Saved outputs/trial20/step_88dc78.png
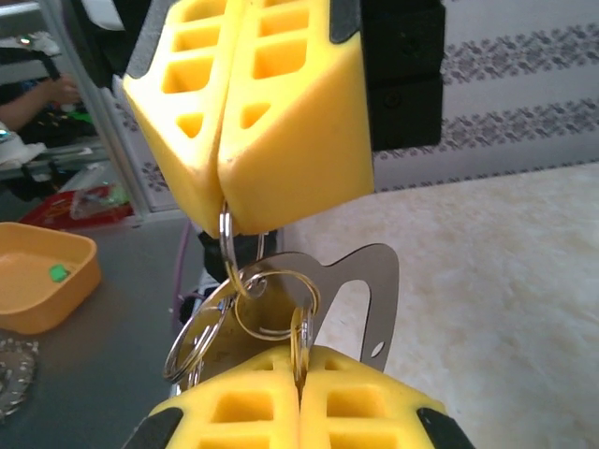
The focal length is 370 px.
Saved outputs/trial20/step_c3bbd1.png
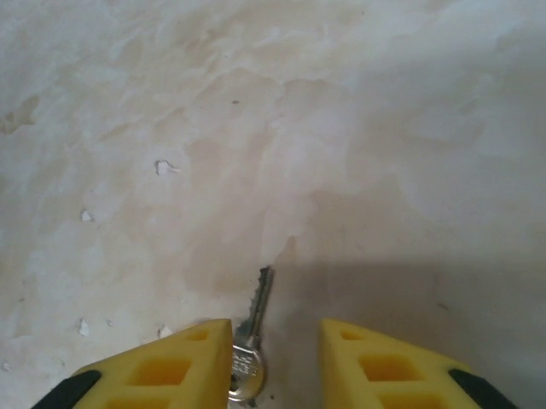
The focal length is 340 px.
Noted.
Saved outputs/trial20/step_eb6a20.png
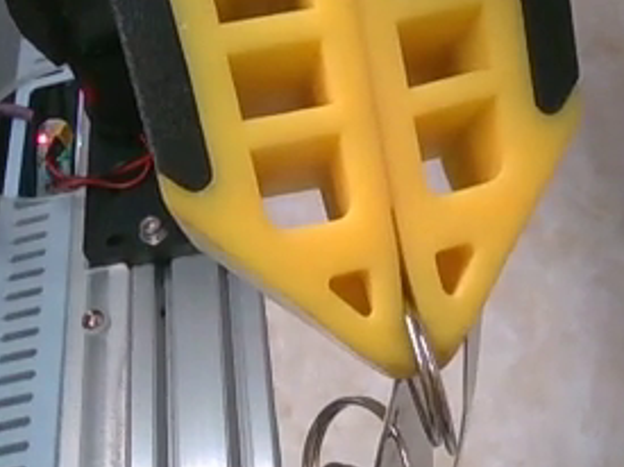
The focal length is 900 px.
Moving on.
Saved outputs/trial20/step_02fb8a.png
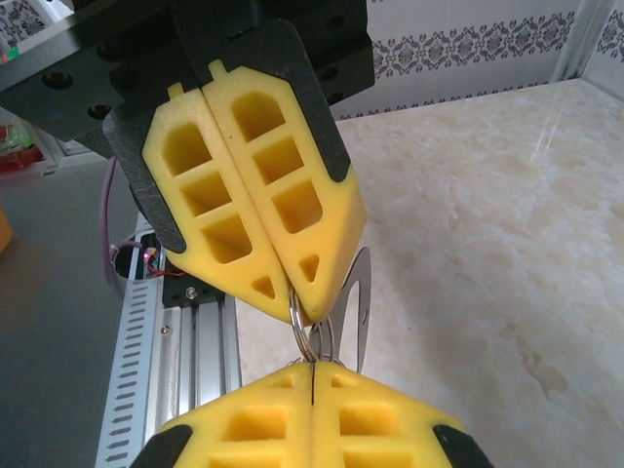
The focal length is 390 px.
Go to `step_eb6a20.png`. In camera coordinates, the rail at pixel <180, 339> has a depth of 397 mm.
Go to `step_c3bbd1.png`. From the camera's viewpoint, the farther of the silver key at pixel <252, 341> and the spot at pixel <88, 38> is the spot at pixel <88, 38>.
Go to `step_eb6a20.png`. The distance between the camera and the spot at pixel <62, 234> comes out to 443 mm.
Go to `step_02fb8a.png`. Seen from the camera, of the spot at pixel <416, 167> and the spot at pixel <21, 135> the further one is the spot at pixel <21, 135>.
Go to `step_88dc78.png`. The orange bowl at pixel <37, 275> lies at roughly 616 mm from the camera.
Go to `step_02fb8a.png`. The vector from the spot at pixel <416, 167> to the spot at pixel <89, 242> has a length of 483 mm.
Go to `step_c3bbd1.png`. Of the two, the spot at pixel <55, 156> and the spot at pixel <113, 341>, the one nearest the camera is the spot at pixel <113, 341>.
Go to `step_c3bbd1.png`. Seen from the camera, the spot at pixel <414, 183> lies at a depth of 101 mm.
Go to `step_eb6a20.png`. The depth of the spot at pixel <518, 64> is 102 mm.
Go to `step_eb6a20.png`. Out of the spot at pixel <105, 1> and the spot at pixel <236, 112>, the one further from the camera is the spot at pixel <105, 1>.
